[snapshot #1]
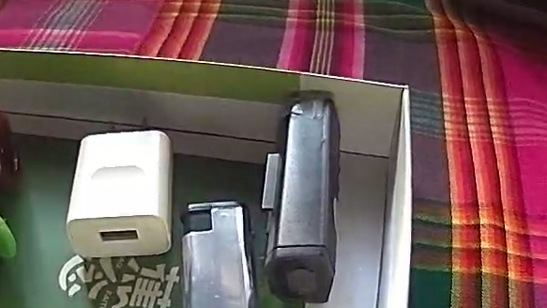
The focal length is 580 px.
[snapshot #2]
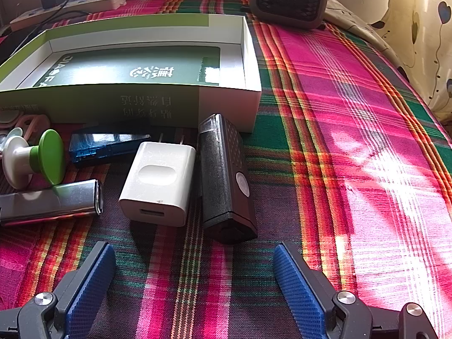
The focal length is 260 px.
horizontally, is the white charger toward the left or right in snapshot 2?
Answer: left
